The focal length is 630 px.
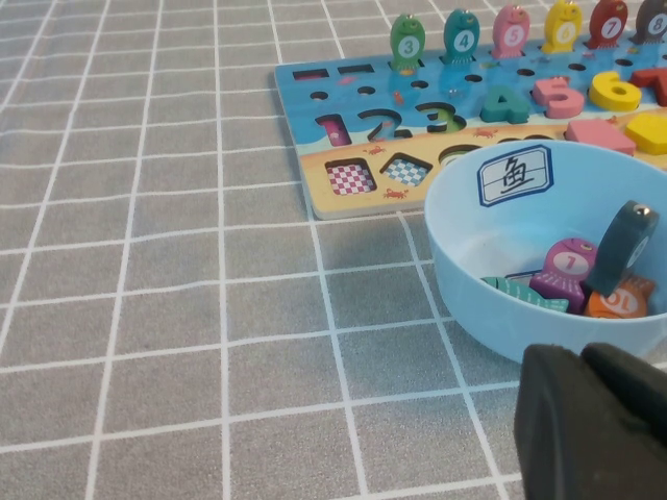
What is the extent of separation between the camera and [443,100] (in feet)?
1.371

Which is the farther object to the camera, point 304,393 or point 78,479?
point 304,393

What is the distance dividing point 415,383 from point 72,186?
22.8 cm

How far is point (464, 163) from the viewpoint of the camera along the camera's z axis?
294 millimetres

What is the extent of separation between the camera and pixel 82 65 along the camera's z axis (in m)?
0.481

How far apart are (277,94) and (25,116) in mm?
167

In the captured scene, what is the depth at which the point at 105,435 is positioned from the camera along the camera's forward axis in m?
0.237

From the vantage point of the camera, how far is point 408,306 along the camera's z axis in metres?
0.285

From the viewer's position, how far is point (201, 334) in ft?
0.897

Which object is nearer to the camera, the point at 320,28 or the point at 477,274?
the point at 477,274

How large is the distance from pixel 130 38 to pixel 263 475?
0.410 metres

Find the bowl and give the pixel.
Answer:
(459,261)

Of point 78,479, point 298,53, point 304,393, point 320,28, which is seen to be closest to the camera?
point 78,479

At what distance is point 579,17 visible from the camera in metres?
0.456

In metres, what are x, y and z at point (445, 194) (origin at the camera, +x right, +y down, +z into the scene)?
(0.050, -0.029, 0.287)

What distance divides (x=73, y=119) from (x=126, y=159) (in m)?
0.068

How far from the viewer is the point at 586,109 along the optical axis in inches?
15.96

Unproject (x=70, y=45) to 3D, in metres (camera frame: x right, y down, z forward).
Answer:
(-0.210, -0.169, 0.508)
